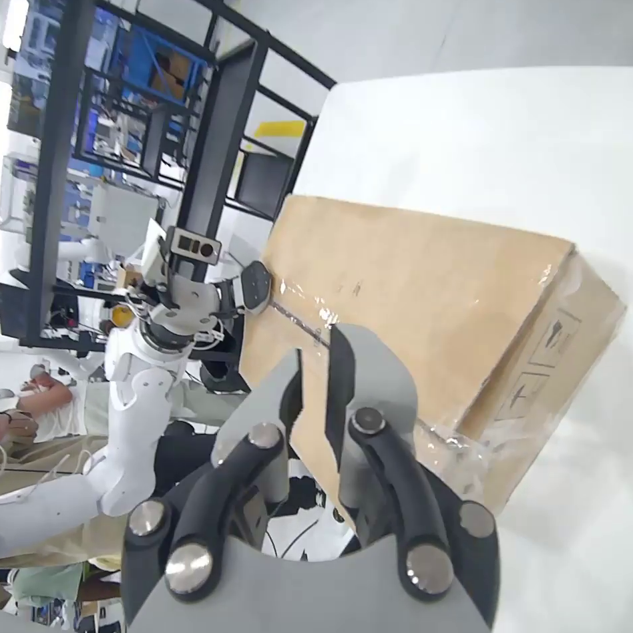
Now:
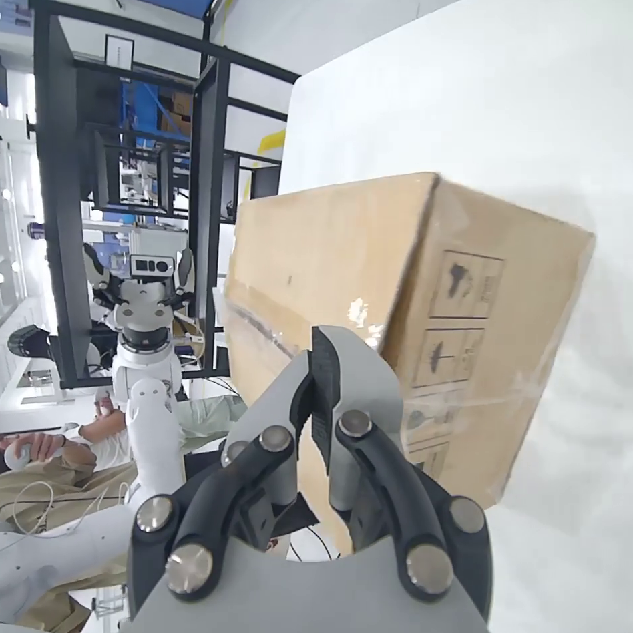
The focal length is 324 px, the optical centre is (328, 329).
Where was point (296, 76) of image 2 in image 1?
[332, 81]
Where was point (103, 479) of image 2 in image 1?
[46, 452]
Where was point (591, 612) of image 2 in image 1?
[561, 617]
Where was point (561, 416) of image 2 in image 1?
[561, 450]
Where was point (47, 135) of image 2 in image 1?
[63, 74]
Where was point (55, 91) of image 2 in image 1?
[81, 30]
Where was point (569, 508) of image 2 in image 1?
[554, 528]
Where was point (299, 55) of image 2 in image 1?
[315, 52]
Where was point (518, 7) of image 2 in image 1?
[585, 96]
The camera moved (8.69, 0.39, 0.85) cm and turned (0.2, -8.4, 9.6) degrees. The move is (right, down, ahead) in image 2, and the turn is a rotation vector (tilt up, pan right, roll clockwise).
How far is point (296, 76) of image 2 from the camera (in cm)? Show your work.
Same point in image 1: (332, 81)
Lens distortion: too large to triangulate
Estimated depth ≈ 72.0 cm
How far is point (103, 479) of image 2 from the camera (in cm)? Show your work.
Same point in image 1: (46, 452)
Lens distortion: too large to triangulate
Estimated depth ≈ 92.8 cm
